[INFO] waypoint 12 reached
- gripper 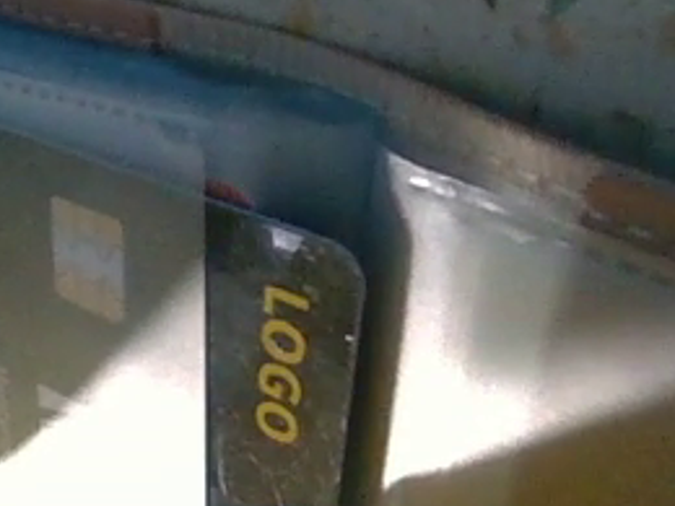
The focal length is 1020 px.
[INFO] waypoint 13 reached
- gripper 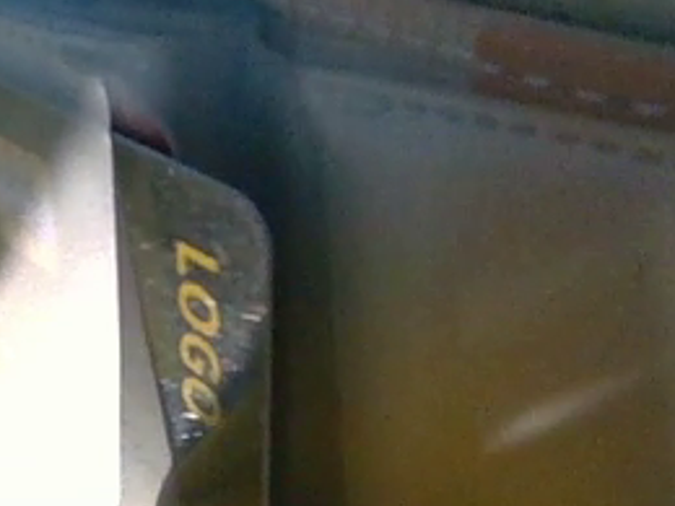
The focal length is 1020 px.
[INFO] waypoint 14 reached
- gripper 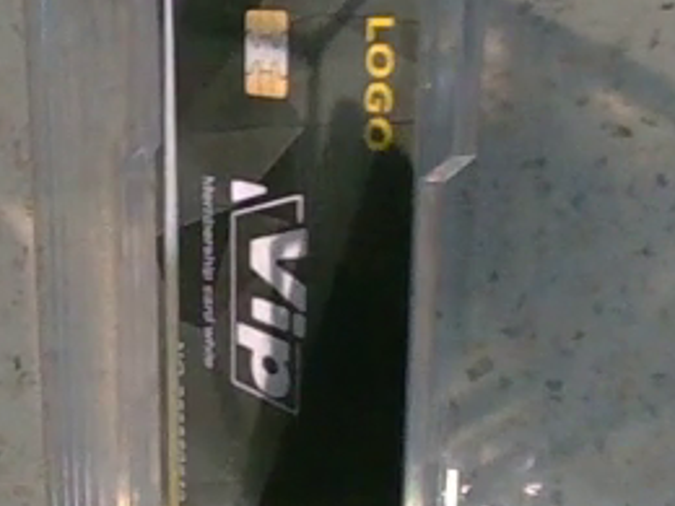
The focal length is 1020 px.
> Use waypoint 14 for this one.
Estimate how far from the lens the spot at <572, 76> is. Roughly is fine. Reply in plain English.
It's about 17 cm away.
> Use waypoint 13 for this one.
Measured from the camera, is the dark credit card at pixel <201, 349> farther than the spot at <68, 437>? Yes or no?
no
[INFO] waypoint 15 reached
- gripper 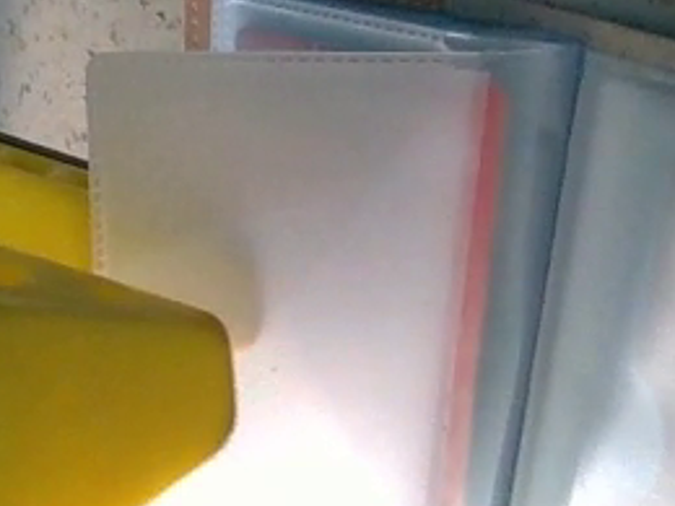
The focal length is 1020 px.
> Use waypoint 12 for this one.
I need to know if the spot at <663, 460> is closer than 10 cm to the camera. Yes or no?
yes
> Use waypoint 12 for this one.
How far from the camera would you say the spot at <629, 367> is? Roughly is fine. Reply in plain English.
That's 8 cm.
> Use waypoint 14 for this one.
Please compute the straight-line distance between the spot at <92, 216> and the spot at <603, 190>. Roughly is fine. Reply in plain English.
I'd say 8 cm.
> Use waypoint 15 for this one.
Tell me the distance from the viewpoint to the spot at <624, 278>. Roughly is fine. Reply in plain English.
Approximately 14 cm.
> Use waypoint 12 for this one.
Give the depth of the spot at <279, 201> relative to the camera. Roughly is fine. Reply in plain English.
The spot at <279, 201> sits about 8 cm away.
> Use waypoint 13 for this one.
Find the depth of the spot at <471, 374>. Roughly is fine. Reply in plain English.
7 cm.
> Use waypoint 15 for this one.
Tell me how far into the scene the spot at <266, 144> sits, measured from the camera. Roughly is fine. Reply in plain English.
About 13 cm.
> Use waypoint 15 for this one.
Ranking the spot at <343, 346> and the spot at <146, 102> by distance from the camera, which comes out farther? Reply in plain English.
The spot at <343, 346> is deeper.
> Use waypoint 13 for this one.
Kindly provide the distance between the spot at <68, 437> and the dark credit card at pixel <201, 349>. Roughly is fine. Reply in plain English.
The distance is about 3 cm.
